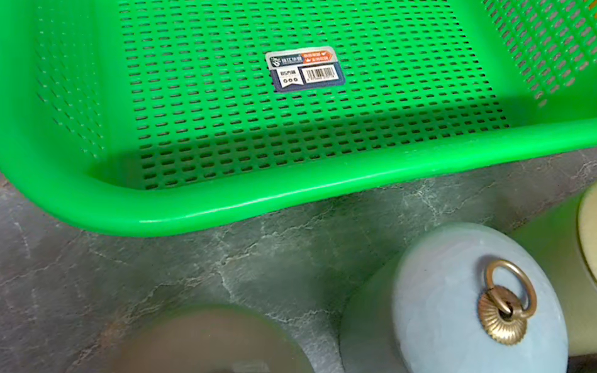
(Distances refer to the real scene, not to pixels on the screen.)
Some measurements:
the spot at x=155, y=87 ↔ the spot at x=81, y=259 distance: 11.4 cm.
the spot at x=59, y=104 ↔ the spot at x=569, y=236 distance: 25.4 cm.
the spot at x=311, y=253 ↔ the spot at x=250, y=72 distance: 13.0 cm.
the spot at x=311, y=253 depth from viewpoint: 26.3 cm.
closer one (the spot at x=59, y=104, the spot at x=155, y=87): The spot at x=59, y=104.
